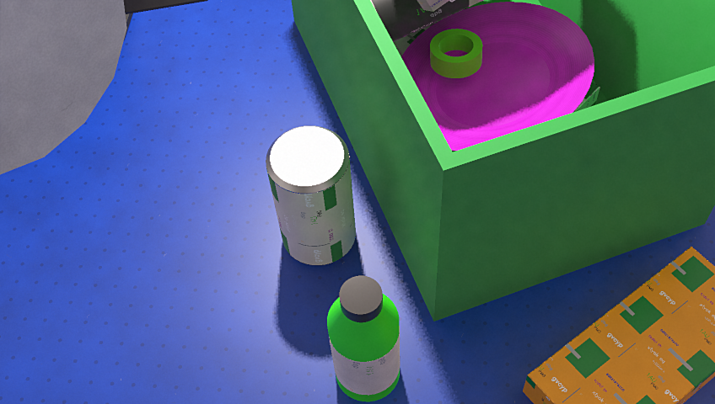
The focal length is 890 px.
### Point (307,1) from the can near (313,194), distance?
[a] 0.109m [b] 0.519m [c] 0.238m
[c]

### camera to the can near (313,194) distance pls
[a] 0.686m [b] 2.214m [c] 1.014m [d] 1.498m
[a]

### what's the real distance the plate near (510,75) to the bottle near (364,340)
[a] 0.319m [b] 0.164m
[a]

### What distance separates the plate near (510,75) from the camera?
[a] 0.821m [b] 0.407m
[a]

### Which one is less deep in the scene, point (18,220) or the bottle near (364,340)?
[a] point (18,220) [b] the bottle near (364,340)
[b]

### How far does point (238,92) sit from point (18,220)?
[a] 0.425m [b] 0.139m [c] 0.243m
[c]

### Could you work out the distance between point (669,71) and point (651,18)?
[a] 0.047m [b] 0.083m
[a]

